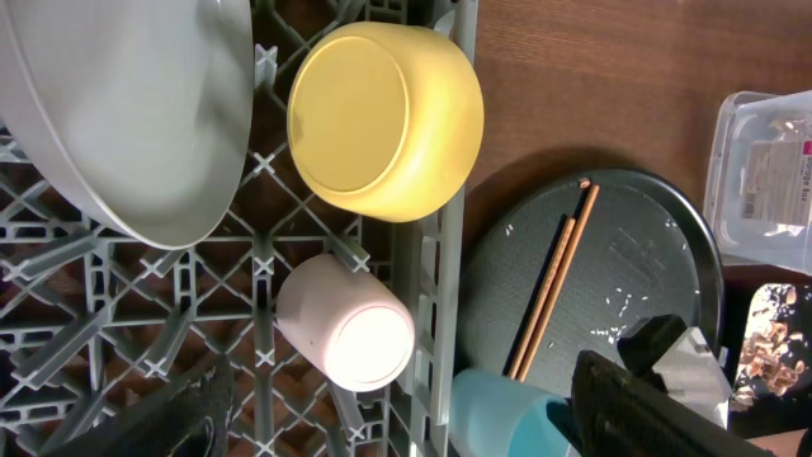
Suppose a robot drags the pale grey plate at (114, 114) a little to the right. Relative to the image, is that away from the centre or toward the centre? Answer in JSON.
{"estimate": "toward the centre"}
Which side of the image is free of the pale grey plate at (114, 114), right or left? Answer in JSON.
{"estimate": "right"}
